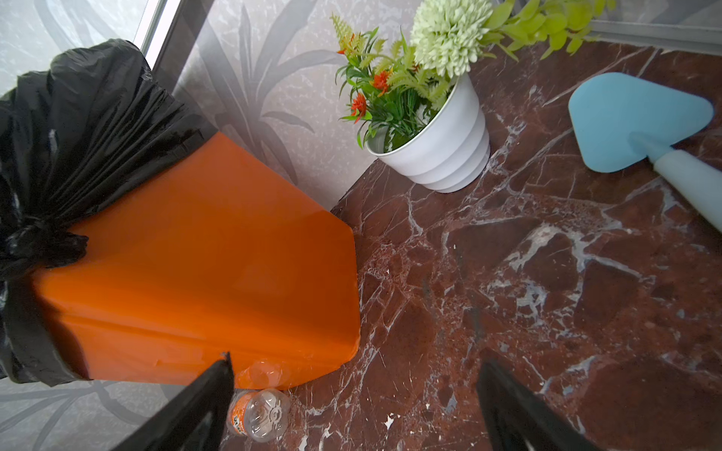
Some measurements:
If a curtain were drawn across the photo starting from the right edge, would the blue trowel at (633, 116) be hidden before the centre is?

Yes

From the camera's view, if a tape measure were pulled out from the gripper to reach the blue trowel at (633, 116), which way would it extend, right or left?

Right

